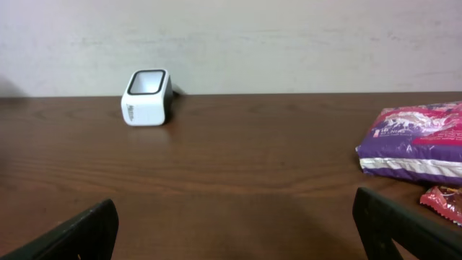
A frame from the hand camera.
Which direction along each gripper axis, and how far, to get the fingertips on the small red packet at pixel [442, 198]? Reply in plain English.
Using the gripper's own axes, the move from the fingertips to the small red packet at pixel [442, 198] is 10.0 inches right, 4.7 inches down and 5.8 inches forward.

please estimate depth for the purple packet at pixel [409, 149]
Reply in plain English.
The z-distance from the camera to the purple packet at pixel [409, 149] is 11.2 inches.

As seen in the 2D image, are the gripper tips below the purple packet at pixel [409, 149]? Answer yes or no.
Yes.

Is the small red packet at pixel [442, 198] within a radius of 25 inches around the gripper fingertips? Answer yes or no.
yes

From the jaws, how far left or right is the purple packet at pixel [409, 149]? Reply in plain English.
Taken left-right from the claw, the purple packet at pixel [409, 149] is located 8.7 inches right.

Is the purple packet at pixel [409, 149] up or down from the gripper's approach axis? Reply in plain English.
In the gripper's own frame, pointing straight at the purple packet at pixel [409, 149] requires the gripper to move down.

